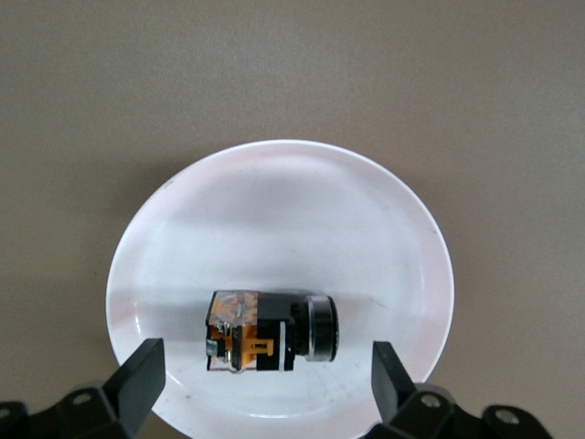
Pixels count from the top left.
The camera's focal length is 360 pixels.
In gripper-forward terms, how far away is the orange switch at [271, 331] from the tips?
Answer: 0.011 m
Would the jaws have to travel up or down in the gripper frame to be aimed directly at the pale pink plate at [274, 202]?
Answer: Up
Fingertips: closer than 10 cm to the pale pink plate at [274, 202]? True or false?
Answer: True
